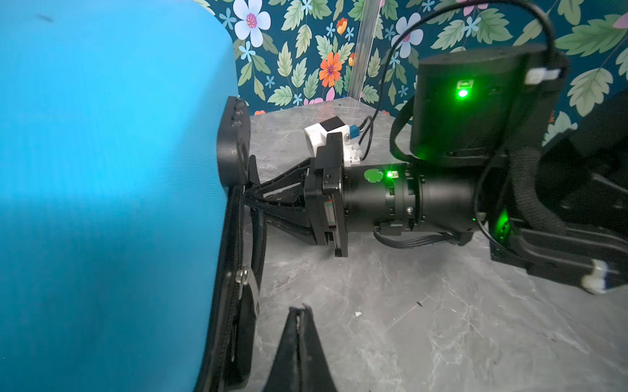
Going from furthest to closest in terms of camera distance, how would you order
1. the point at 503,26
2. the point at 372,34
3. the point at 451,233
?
the point at 372,34
the point at 503,26
the point at 451,233

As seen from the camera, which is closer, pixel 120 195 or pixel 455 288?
pixel 120 195

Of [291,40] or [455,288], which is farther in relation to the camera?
[291,40]

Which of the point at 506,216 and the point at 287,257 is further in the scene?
the point at 287,257

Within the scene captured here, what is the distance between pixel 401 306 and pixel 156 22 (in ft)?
0.902

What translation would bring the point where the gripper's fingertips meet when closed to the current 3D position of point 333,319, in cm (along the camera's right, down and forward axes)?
(2.9, 5.9, 11.6)

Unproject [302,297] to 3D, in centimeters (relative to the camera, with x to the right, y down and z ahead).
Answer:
(-0.1, 9.6, 22.4)

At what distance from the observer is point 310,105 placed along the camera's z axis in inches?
25.79

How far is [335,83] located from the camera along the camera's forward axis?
2.210ft

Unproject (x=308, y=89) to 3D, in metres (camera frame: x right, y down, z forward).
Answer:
(0.014, -0.294, 0.641)

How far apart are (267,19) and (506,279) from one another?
599 millimetres

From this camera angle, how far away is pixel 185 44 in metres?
0.107

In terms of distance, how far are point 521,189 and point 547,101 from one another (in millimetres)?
46

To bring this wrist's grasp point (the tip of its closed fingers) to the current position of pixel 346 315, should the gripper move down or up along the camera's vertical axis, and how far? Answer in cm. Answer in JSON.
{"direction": "down", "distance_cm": 5.7}

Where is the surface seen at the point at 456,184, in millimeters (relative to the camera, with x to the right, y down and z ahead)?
(110, -9, 157)

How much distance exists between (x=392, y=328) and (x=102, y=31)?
10.55 inches

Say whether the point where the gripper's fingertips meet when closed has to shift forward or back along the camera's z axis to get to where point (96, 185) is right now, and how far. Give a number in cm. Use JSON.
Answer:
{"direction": "back", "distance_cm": 3.6}

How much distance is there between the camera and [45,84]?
0.063 m

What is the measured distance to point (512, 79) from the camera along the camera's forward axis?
119mm

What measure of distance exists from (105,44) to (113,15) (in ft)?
0.071

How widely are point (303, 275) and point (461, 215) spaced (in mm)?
158

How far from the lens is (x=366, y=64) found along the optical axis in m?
0.648

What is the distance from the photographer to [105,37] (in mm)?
80

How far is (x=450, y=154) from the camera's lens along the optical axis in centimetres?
14.6

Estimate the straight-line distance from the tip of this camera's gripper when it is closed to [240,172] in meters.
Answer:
0.072

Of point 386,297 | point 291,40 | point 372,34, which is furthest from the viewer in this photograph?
point 372,34

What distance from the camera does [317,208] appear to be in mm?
170
